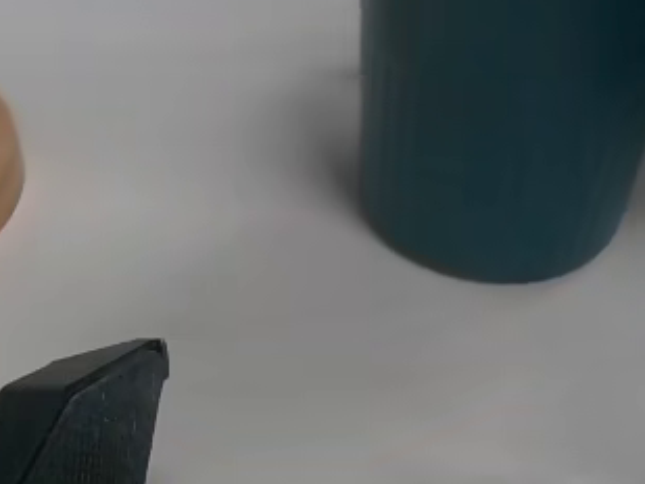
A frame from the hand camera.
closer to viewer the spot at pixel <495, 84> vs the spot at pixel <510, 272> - the spot at pixel <495, 84>
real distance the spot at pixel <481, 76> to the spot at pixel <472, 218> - 36 millimeters
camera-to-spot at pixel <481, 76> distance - 173 millimeters
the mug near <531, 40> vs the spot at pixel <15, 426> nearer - the spot at pixel <15, 426>
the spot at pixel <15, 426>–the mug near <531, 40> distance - 129 millimeters
